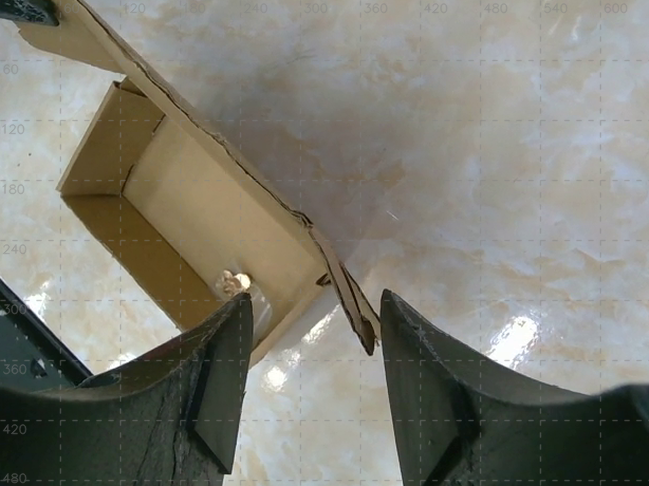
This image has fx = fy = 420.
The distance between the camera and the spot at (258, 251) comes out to 31 cm.
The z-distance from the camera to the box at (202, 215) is 32 cm.
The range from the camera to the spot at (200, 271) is 33 cm.
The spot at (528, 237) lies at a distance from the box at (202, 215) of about 23 cm.
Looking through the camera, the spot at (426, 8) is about 28 cm away.
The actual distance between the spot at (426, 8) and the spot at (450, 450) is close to 29 cm.
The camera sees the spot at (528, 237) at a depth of 26 cm.
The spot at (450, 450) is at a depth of 7 cm.
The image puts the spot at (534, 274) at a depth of 26 cm.
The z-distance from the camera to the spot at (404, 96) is 28 cm.
